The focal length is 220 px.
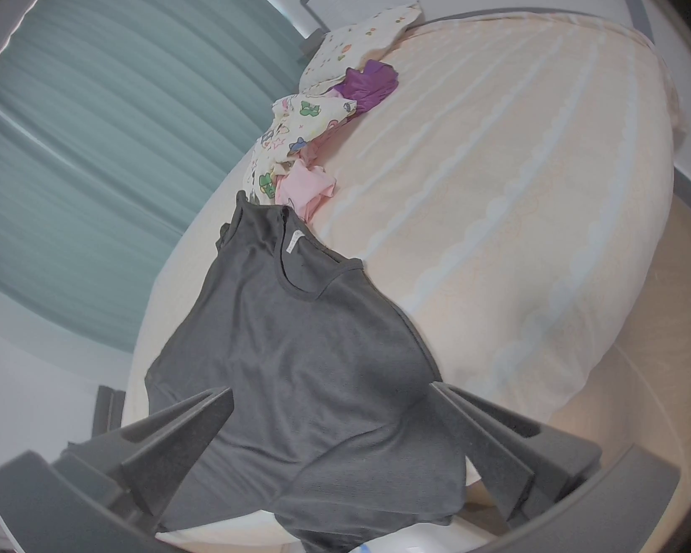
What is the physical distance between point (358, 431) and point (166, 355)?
0.525 metres

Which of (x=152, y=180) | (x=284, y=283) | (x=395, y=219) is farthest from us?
(x=152, y=180)

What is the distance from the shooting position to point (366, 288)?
7.35 inches

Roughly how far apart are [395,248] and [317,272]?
0.277ft

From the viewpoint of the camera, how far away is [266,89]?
3.745 ft

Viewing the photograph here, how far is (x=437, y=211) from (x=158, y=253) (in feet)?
6.510

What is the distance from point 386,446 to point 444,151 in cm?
28.2

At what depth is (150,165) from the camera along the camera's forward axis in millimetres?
1026

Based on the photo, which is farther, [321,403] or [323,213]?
[323,213]

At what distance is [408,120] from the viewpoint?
0.286 m

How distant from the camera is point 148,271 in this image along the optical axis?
1390 mm

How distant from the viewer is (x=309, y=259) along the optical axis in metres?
0.240

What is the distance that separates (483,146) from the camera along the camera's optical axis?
0.619ft

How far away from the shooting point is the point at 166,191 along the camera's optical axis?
1.179m

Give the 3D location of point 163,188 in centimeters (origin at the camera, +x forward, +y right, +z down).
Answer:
(115.8, -127.0, -64.1)

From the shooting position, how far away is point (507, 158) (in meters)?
0.167

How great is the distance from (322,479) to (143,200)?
187.0 centimetres

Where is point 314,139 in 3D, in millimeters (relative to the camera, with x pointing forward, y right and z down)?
(403, -59, -285)

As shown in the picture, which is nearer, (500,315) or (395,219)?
(500,315)

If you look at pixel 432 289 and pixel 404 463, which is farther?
pixel 432 289

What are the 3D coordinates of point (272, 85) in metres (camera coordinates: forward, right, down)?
(1.146, -0.469, -1.329)

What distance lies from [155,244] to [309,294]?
6.047ft

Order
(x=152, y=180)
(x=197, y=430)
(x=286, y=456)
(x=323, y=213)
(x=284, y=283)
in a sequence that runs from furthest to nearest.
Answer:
1. (x=152, y=180)
2. (x=323, y=213)
3. (x=284, y=283)
4. (x=286, y=456)
5. (x=197, y=430)
